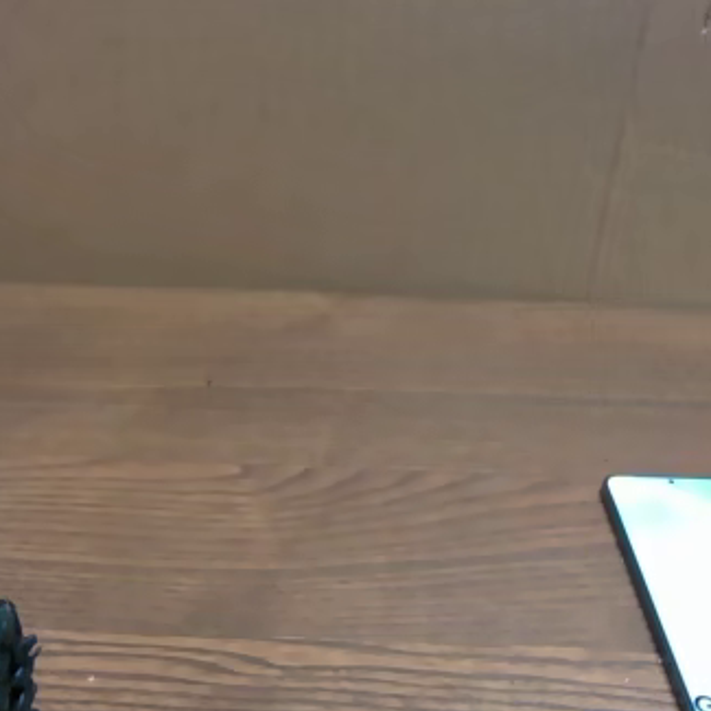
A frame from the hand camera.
The sideways correction needed to align the end effector with the phone at (x=707, y=561) is sixteen centimetres to the right.
Relative to the camera, the phone at (x=707, y=561) sits at a depth of thirty-three centimetres.
